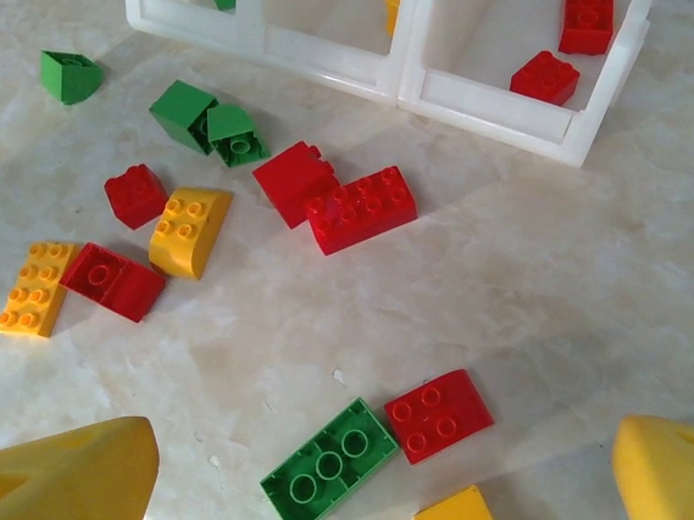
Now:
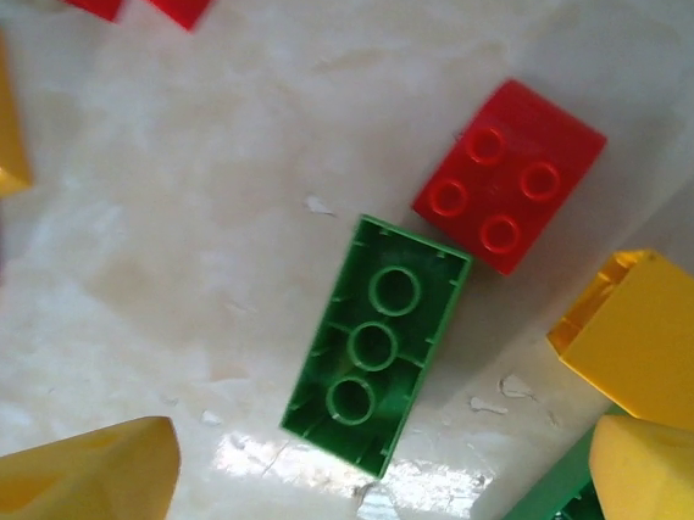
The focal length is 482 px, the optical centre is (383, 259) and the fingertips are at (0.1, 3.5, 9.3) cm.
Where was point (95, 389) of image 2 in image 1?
[160, 408]
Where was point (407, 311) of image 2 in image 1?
[355, 456]
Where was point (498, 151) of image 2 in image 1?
[434, 402]
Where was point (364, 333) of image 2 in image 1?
[328, 456]
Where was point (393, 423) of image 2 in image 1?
[317, 513]
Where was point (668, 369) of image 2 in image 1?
out of view
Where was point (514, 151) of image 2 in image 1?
[442, 406]
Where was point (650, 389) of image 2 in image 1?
out of view
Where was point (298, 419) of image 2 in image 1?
[270, 484]
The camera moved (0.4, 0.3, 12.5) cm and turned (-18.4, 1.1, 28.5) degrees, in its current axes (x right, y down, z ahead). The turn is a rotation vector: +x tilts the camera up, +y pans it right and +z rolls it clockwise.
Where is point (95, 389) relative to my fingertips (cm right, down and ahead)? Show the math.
Same point in image 1: (160, 408)
Lens distortion: small
Corrected for the turn = (160, 408) rotated by (18.4, -1.1, -28.5) degrees = (222, 338)
Parallax in x = 222 - 95 = 127 px
Pixels from centre = 222 - 383 = -161 px
Depth = (focal length * move right - pixels from centre * move ahead) / parallax = (482 * 0.4 - (-161) * 12.5) / 127 = (192.8 - (-2012.5)) / 127 = 2205.3 / 127 = 17.4 cm
Right of the camera: about -10.6 cm
Down from the camera: about 4.7 cm
From the fingertips = (right, down, depth) - fingertips = (-10.6, 4.7, 17.4) - (0.1, 3.5, 9.3) = (-10.7, 1.2, 8.1) cm
Is that point where the fingertips would close? no
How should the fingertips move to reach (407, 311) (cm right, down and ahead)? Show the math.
Same point in image 1: (355, 456)
Lens distortion: small
Corrected for the turn = (355, 456) rotated by (18.4, -1.1, -28.5) degrees = (402, 290)
Parallax in y = 290 - 311 = -21 px
Pixels from centre = 290 - 259 = 31 px
Depth = (focal length * move down - pixels from centre * move ahead) / parallax = (482 * 0.3 - 31 * 12.5) / (-21) = (144.6 - 387.5) / (-21) = -242.9 / (-21) = 11.6 cm
Right of the camera = (x - centre x) * depth / focal length = (407 - 383) * 11.6 / 482 = 0.6 cm
Down from the camera = (y - centre y) * depth / focal length = (311 - 259) * 11.6 / 482 = 1.3 cm
From the fingertips = (right, down, depth) - fingertips = (0.6, 1.3, 11.6) - (0.1, 3.5, 9.3) = (0.5, -2.2, 2.3) cm
Is that point where the fingertips would close? no
